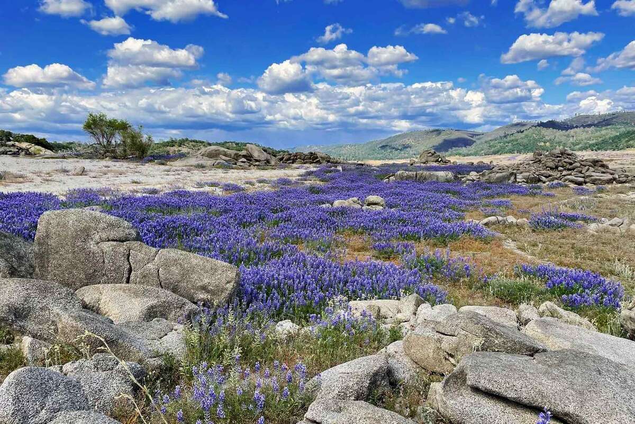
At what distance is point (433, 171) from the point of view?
33875 mm

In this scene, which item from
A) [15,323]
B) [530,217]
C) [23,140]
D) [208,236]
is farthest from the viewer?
[23,140]

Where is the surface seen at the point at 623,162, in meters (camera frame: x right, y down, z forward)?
(36.63, -5.86, 43.16)

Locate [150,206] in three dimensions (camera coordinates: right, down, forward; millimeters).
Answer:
(-5921, -196, 12750)

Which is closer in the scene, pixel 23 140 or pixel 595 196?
pixel 595 196

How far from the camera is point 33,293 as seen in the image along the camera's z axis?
3.82 m

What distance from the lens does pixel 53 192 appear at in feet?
51.7

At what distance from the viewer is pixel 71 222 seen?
520 centimetres

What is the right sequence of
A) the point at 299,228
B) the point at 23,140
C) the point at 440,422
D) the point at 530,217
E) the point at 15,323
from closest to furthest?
1. the point at 440,422
2. the point at 15,323
3. the point at 299,228
4. the point at 530,217
5. the point at 23,140

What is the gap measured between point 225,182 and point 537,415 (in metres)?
23.7

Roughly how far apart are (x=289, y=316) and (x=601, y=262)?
28.2ft

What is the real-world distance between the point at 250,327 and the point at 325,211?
9.70 metres

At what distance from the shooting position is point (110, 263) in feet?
16.8

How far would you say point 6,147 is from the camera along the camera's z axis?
4334cm

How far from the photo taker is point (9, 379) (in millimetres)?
2527

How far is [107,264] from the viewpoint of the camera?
16.8ft

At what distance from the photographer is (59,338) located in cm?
339

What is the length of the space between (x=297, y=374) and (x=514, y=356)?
1.95 meters

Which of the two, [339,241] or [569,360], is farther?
[339,241]

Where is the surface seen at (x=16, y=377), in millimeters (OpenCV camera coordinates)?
(-2131, 1168, 2555)

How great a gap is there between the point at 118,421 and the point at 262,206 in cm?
1199

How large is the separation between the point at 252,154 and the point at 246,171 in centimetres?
1155

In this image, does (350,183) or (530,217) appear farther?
(350,183)
